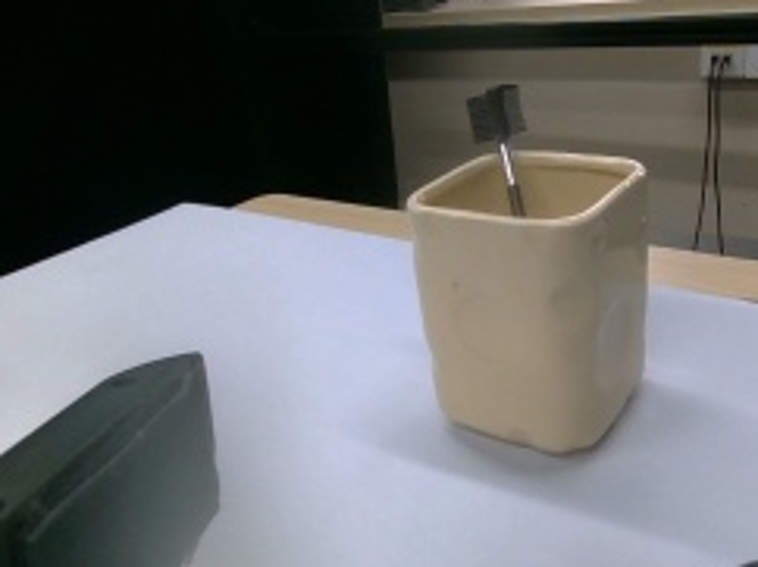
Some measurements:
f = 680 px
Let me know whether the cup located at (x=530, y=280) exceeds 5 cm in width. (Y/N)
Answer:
Y.
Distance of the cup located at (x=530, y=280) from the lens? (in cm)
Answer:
24.7
